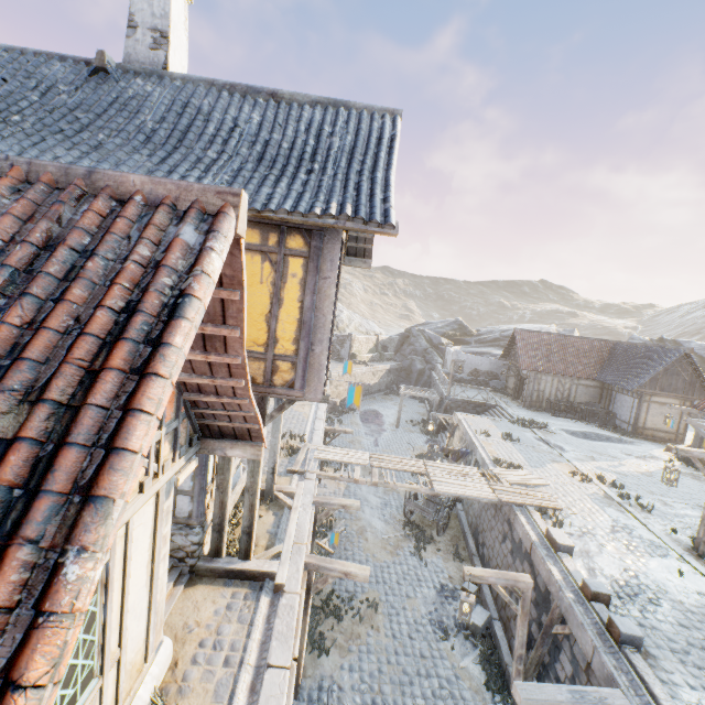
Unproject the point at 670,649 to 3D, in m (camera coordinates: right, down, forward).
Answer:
(6.12, 5.72, 6.79)

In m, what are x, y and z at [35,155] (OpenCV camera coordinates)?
(-5.00, -3.10, 5.56)

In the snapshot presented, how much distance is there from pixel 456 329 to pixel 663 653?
4512 cm

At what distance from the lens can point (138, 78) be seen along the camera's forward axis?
7184mm

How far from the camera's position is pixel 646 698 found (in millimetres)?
5695

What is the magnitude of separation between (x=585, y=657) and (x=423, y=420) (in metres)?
24.6

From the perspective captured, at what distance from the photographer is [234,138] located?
655cm

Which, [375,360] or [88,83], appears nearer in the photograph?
[88,83]

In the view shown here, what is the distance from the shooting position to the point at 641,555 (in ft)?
32.0

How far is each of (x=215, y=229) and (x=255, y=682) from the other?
21.0ft

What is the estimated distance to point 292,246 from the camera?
5957 millimetres

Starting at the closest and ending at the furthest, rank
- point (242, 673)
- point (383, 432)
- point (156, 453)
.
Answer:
point (156, 453)
point (242, 673)
point (383, 432)

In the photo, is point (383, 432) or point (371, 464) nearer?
point (371, 464)

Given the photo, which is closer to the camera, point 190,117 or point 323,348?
point 323,348

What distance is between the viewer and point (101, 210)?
8.04 feet

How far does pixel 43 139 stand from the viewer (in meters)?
5.91

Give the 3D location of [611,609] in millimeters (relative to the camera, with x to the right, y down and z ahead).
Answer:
(5603, 5555, 7613)

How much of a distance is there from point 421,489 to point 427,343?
34083mm

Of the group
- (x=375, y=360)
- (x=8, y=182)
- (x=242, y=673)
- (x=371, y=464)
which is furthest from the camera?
(x=375, y=360)

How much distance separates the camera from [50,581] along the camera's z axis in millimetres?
1364

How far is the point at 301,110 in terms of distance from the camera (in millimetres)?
7375

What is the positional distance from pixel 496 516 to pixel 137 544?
40.6 feet

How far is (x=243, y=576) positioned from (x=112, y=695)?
3148 mm
